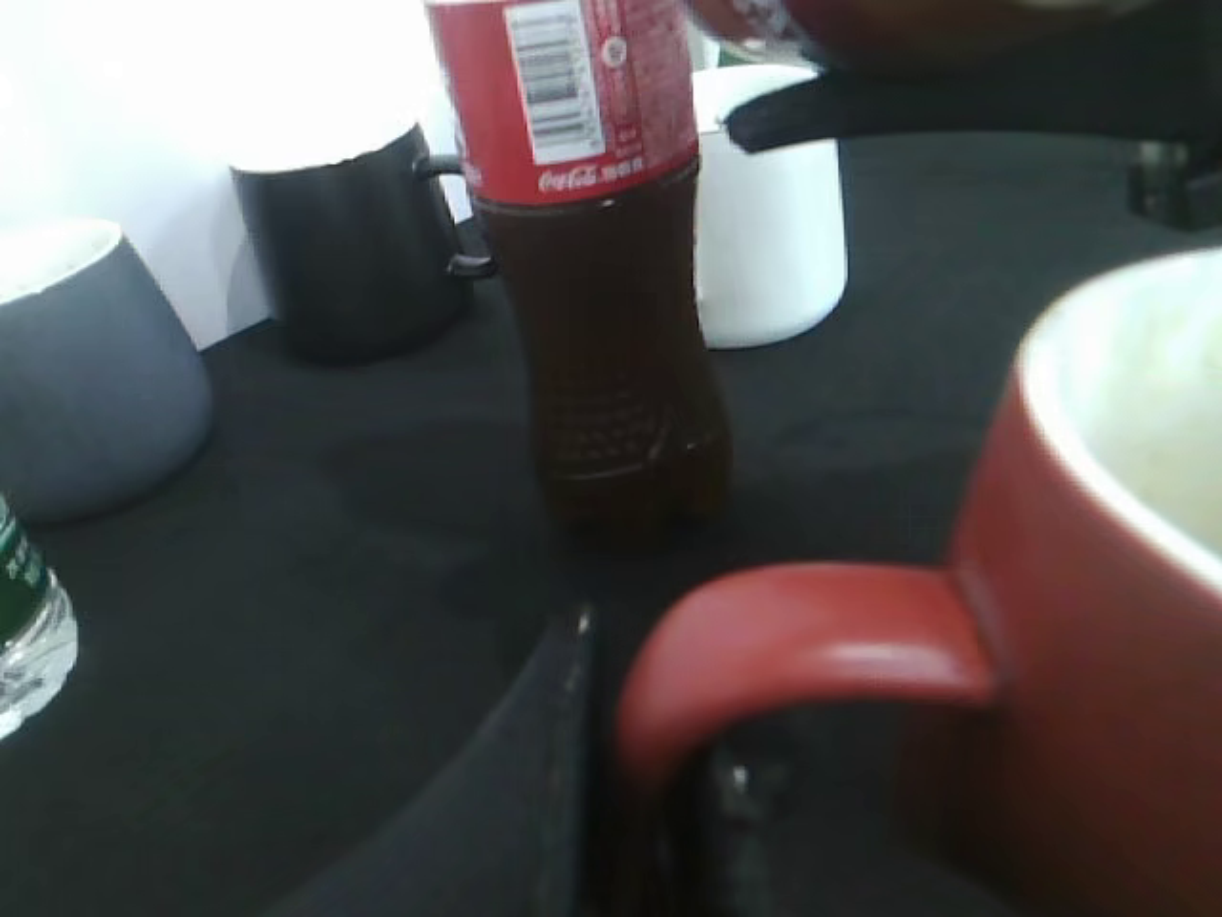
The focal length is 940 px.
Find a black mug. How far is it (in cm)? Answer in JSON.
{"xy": [354, 237], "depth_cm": 37.9}
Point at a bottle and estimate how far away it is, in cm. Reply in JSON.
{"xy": [569, 90], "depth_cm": 19.9}
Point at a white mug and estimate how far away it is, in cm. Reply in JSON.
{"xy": [770, 211], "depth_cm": 33.5}
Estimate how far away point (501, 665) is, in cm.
24.2
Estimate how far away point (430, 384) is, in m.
0.373
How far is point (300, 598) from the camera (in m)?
0.277
